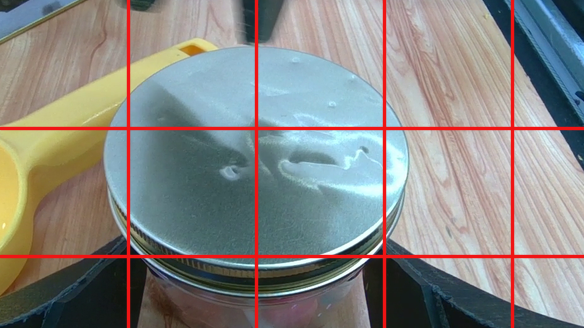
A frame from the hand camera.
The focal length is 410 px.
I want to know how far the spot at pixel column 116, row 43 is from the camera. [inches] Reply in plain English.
Looks like 9.1 inches.

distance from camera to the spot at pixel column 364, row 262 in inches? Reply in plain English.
Its depth is about 3.8 inches.

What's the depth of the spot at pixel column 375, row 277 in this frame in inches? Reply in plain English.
Somewhere near 5.3 inches.

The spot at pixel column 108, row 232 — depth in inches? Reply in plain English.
Approximately 6.4 inches.

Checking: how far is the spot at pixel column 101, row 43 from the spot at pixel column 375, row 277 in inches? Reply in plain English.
Roughly 7.8 inches in a straight line.

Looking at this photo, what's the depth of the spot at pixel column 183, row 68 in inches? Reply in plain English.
Close to 4.7 inches.

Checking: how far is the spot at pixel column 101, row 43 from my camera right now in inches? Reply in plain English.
9.1 inches from the camera.

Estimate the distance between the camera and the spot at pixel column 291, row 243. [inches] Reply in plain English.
Approximately 3.4 inches.

